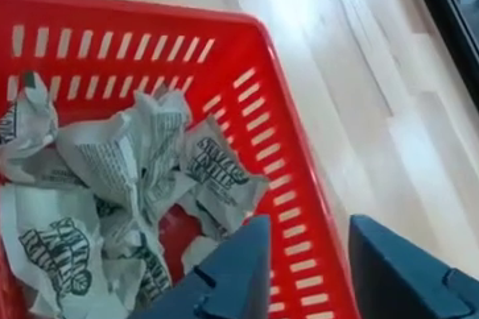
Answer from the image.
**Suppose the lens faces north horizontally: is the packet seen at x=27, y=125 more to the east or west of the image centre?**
West.

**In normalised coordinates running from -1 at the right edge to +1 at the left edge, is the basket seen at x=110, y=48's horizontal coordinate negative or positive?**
Positive.

